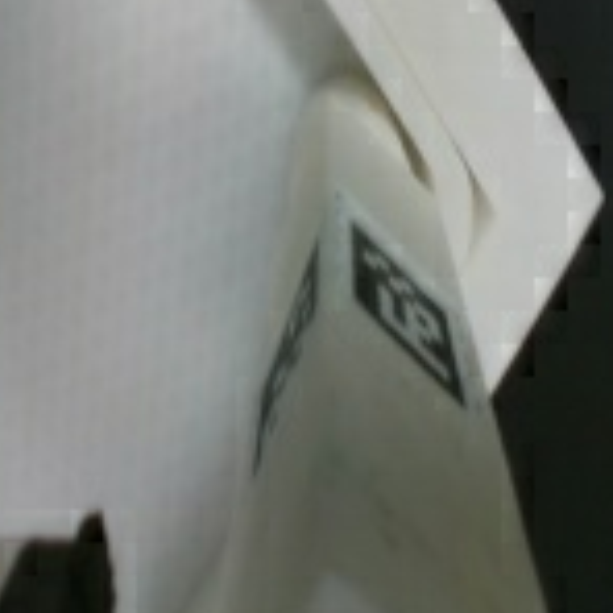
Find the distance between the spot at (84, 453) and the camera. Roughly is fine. 21 centimeters
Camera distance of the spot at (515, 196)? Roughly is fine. 16 centimeters
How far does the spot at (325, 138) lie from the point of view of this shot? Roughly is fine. 15 centimeters
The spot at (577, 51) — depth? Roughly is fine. 18 centimeters
